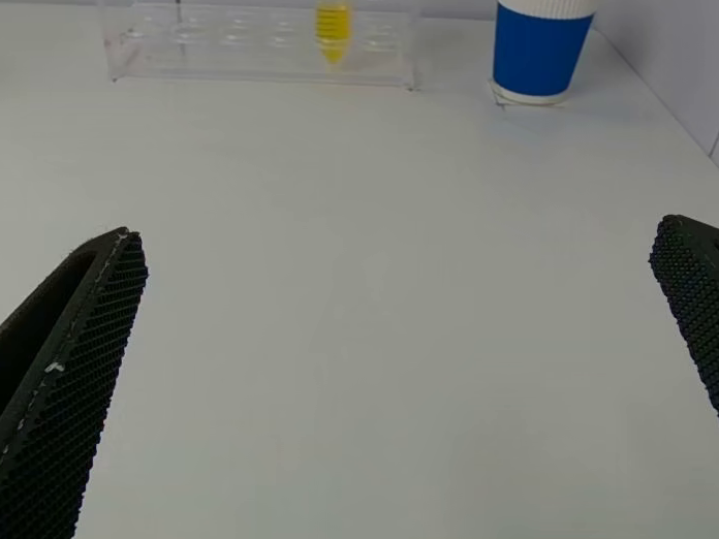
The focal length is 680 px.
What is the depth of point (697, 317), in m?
0.11
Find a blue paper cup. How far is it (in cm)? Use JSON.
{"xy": [532, 23], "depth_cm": 46.2}
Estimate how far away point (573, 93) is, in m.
0.53
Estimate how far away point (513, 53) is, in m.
0.48
